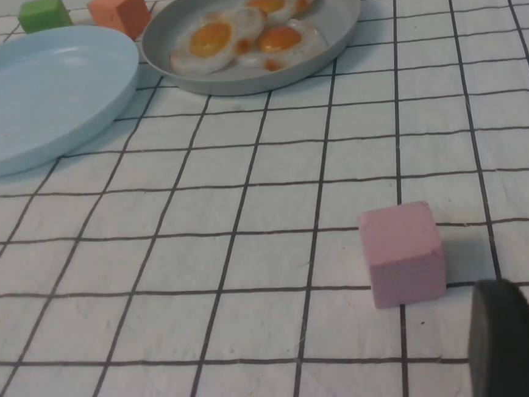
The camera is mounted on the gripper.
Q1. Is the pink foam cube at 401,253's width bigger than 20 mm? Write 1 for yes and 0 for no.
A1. 1

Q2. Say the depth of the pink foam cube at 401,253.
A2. 246 mm

